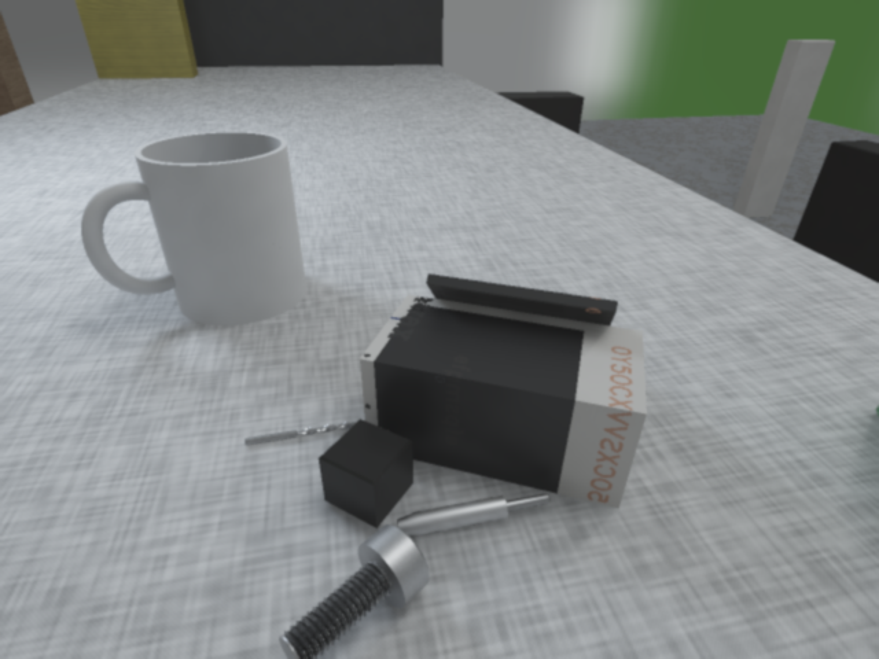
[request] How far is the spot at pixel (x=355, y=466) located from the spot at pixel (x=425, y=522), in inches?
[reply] Approx. 1.3 inches
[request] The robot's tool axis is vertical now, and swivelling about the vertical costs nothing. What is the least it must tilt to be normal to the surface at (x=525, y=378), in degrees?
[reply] Approx. 0 deg
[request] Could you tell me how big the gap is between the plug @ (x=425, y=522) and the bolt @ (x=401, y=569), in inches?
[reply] Approx. 0.3 inches
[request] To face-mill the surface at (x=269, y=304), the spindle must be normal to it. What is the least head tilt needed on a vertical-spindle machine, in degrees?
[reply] Approx. 90 deg
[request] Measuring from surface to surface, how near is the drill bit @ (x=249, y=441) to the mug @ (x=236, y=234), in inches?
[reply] Approx. 4.1 inches
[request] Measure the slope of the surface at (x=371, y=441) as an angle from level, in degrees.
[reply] Approx. 0 deg
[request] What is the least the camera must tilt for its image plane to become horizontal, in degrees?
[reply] Approx. 58 deg
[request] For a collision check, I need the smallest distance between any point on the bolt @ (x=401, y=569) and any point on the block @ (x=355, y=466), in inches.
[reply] Approx. 0.4 inches
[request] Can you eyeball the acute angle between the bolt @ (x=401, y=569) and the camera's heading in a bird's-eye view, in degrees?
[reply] Approx. 44 deg
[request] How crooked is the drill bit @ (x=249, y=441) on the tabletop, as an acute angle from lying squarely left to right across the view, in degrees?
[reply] Approx. 15 deg
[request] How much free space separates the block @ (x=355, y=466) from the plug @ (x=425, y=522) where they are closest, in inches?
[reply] Approx. 0.2 inches
